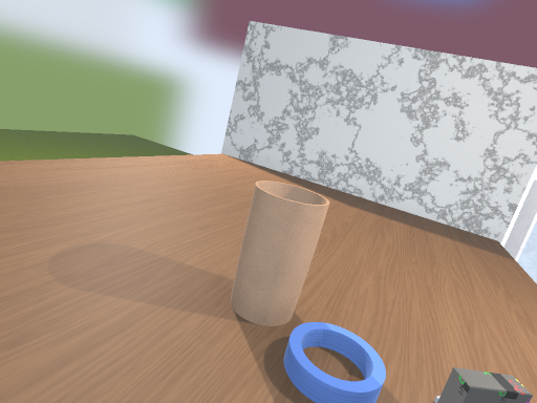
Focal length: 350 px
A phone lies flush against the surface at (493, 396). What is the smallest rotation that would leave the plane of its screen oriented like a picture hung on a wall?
1°
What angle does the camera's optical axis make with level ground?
14°
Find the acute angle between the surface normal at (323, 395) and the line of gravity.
90°
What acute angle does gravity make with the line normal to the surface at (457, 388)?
90°
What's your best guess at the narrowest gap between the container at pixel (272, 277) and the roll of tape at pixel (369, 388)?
3.0 cm
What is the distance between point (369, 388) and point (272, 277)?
14.5 cm
